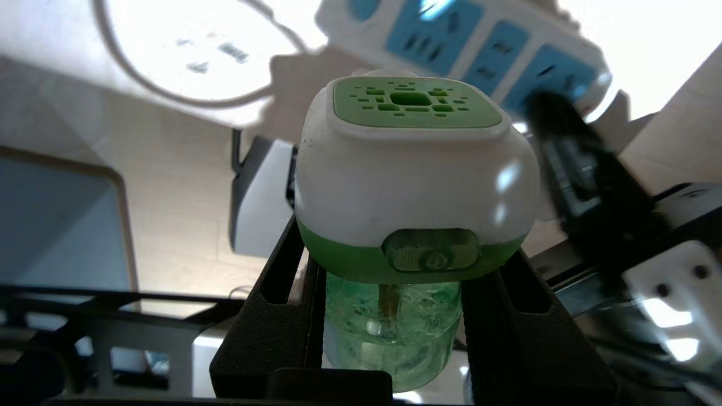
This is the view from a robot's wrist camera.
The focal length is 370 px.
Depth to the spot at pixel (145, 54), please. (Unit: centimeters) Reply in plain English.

In this image, the depth of the spot at pixel (145, 54) is roughly 20.8 cm.

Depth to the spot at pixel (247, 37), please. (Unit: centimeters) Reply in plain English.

In this image, the depth of the spot at pixel (247, 37) is roughly 20.4 cm.

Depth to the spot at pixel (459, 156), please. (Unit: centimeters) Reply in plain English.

In this image, the depth of the spot at pixel (459, 156) is roughly 7.2 cm.

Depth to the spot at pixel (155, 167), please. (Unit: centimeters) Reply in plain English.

In this image, the depth of the spot at pixel (155, 167) is roughly 114.0 cm.

